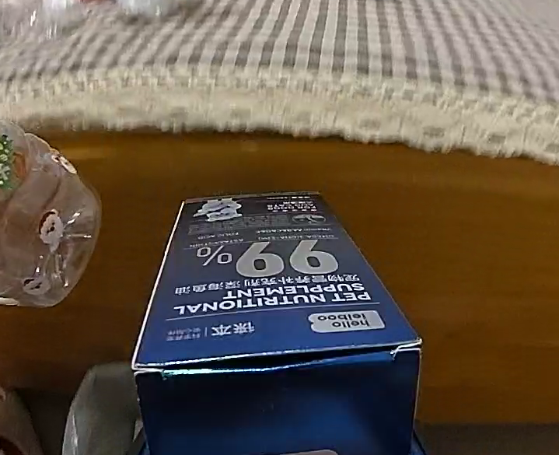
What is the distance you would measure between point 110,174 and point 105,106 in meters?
0.039

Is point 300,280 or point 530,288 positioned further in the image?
point 530,288

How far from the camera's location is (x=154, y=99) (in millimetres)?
240

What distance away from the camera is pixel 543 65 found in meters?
0.241

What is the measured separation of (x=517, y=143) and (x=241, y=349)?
0.610 feet

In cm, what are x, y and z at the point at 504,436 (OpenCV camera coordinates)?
(28.7, 25.3, 51.4)

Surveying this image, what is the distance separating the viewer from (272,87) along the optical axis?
234 millimetres

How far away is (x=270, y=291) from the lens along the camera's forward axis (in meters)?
0.116

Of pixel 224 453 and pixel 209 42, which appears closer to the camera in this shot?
pixel 224 453

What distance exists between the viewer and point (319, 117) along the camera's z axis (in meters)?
0.229

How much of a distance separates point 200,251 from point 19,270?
0.222ft

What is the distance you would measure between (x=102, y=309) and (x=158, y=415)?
0.291 m

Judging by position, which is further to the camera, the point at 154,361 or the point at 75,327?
the point at 75,327

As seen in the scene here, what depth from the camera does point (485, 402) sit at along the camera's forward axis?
40.7cm

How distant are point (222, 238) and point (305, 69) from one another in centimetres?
12.4

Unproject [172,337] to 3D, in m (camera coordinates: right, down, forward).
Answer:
(-0.023, 0.023, 0.098)

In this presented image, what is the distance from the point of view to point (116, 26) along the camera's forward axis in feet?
0.954

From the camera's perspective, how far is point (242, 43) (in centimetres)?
25.4

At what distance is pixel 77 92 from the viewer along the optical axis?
0.248 metres

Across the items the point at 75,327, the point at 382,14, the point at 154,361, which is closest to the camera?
the point at 154,361

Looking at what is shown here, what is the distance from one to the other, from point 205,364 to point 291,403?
0.77 inches

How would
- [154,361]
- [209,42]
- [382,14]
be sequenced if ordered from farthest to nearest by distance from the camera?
[382,14], [209,42], [154,361]

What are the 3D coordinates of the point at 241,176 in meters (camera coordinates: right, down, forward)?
(-0.020, -0.027, 0.251)
